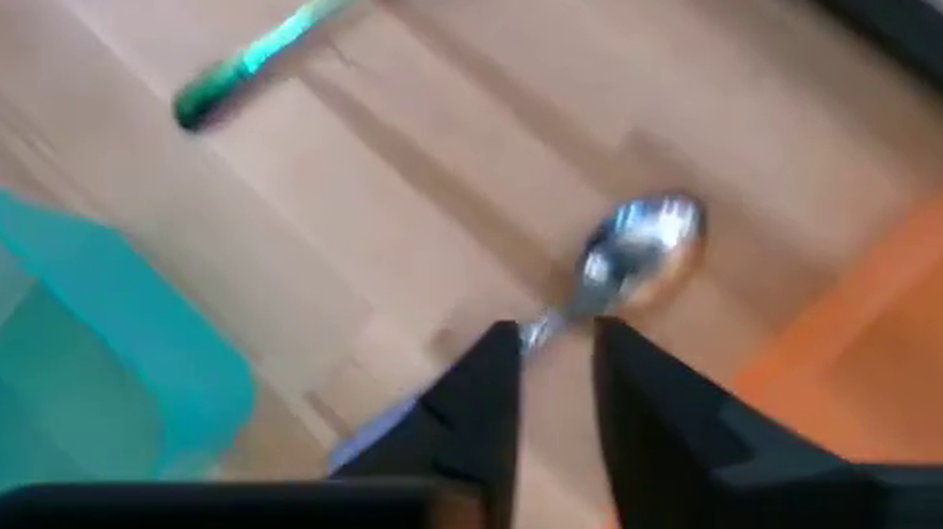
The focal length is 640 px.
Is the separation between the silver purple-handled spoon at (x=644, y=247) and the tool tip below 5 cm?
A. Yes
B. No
B
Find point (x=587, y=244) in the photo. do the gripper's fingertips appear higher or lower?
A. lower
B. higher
A
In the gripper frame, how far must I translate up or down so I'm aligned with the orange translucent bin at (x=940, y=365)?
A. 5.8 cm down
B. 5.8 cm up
A
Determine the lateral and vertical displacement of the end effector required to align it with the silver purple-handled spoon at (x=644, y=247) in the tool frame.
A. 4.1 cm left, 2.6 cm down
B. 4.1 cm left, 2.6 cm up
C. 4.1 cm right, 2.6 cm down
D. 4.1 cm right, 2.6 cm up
C
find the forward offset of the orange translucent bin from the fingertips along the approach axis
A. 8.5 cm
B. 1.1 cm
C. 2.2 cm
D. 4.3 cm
A
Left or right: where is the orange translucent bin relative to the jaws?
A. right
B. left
A
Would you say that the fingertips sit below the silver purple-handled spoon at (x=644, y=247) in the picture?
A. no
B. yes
B
